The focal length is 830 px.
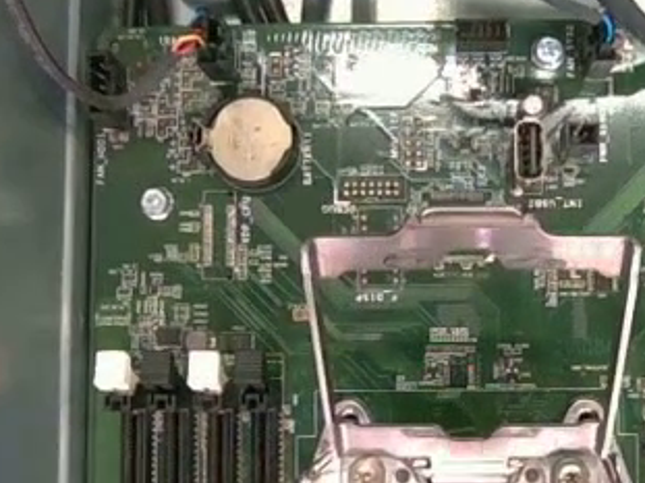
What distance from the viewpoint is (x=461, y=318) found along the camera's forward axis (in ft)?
0.63

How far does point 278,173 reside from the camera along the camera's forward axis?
198 mm

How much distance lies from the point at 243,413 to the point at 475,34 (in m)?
0.10

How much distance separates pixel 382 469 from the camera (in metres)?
0.18

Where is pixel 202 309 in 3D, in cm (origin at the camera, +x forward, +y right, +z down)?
(20.2, -2.8, 1.7)

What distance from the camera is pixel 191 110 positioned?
0.21 meters

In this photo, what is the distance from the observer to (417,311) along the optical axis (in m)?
0.19

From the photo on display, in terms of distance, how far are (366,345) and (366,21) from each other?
0.281 ft

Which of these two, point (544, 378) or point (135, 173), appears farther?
point (135, 173)

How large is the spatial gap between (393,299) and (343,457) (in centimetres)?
3.8

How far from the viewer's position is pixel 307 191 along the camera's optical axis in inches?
7.94

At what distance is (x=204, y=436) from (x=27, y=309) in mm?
47

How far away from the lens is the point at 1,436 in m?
0.17

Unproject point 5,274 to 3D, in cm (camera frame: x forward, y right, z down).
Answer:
(17.7, -6.3, 0.7)

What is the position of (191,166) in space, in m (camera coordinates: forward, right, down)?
(0.207, -0.031, -0.018)

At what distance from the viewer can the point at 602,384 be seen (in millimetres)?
184

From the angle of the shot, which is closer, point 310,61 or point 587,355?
point 587,355

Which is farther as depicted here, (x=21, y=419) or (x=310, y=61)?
(x=310, y=61)

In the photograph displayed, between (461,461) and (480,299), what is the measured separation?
0.04 m

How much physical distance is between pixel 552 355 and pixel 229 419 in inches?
3.03

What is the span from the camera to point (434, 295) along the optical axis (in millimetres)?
193
